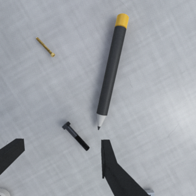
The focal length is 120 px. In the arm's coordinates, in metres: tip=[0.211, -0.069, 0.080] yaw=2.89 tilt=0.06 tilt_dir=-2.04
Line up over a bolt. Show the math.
Bolt: pixel (75, 135)
Spot straight below the gripper: (71, 129)
Gap right in the image: about 0.004 m
Gap up in the image: about -0.007 m
Image right, in the arm's axes = (cos(yaw), sin(yaw)) = (cos(2.89), sin(2.89)) = (-0.969, 0.249)
Image up, in the arm's axes = (-sin(yaw), cos(yaw)) = (-0.249, -0.969)
Move = gap right * image right + gap up * image up = 0.004 * (-0.969, 0.249) + (-0.007) * (-0.249, -0.969) = (-0.002, 0.008) m
New position = tip + move = (0.211, -0.069) + (-0.002, 0.008) = (0.209, -0.061) m
Length of the move = sqrt((-0.002)^2 + 0.008^2) = 0.008 m
Already lined up (within 0.02 m)? 0.008 < 0.02, so yes
